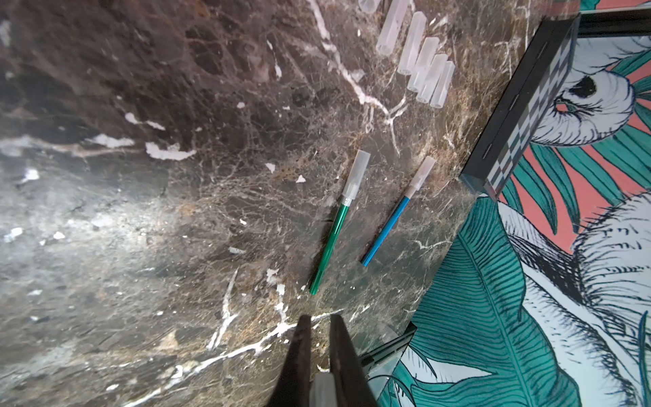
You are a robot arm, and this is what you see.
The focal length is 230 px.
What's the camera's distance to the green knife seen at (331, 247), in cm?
22.0 centimetres.
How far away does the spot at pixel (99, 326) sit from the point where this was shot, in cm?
12.6 centimetres.
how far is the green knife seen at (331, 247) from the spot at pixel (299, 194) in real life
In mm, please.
67 millimetres.
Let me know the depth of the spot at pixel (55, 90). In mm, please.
86 millimetres.
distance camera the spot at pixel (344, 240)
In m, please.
0.243 metres.
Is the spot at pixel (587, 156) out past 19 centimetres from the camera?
Yes.
